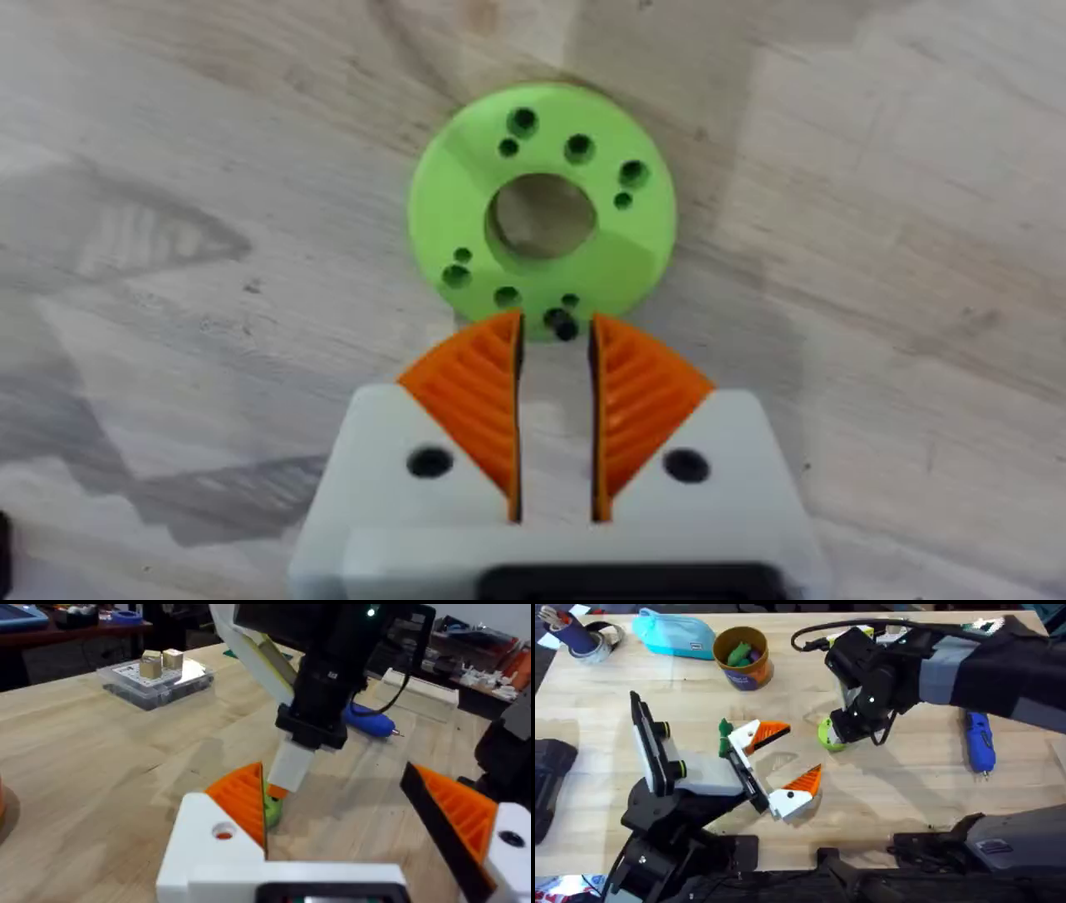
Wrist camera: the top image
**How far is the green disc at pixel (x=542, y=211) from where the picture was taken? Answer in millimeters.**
It's roughly 216 millimeters from the lens.

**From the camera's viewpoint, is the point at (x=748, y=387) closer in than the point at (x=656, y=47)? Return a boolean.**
False

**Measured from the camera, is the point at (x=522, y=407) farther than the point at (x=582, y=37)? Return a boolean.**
True

